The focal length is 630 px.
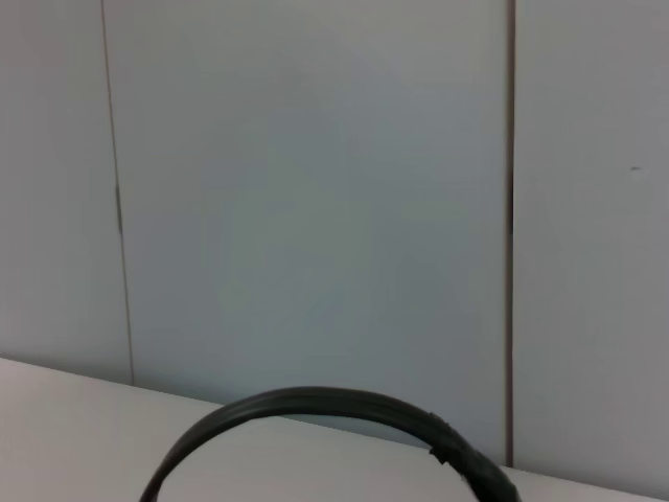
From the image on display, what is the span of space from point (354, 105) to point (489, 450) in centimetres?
28.3

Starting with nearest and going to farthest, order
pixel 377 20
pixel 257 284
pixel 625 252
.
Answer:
pixel 625 252
pixel 377 20
pixel 257 284

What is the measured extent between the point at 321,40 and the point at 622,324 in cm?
30.1

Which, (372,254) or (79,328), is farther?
(79,328)

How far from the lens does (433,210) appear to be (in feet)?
1.550

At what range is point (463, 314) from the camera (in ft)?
1.558

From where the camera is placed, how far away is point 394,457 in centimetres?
47.9

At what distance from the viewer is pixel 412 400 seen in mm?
509

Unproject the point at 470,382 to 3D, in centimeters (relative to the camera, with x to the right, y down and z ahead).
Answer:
(9.8, 9.9, 48.2)

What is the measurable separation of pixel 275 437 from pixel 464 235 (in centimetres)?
22.4

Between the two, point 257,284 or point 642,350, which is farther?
point 257,284

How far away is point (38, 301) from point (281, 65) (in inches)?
15.98

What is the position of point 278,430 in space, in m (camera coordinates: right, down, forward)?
(-0.053, 0.149, 0.531)

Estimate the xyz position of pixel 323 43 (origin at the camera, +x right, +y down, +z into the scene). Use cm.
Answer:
(-1.4, -16.2, 49.3)

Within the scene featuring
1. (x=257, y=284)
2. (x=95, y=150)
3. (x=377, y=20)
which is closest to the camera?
(x=377, y=20)

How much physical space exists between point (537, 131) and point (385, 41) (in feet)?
0.429

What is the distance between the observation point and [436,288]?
482mm

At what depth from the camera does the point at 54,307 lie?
70.0 cm

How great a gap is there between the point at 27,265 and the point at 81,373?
135 millimetres

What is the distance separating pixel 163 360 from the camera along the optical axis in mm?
637

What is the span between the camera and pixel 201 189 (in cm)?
57.8

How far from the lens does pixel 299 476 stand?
45.4 centimetres
